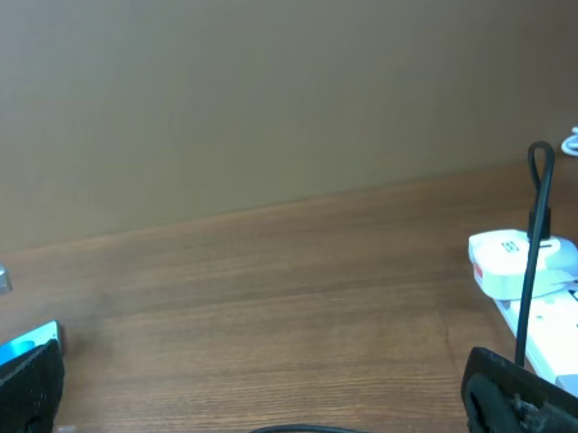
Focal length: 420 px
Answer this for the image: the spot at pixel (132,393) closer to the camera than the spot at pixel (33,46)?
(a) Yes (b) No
a
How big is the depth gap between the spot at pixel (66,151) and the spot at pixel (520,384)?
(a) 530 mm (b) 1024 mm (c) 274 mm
a
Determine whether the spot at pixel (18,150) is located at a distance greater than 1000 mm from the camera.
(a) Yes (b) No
b
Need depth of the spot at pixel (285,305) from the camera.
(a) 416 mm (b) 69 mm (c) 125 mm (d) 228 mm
a
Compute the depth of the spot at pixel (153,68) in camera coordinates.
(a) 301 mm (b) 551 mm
b
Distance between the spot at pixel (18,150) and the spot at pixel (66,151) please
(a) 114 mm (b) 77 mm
b
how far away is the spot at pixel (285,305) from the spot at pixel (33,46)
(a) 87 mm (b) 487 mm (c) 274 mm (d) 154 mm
b
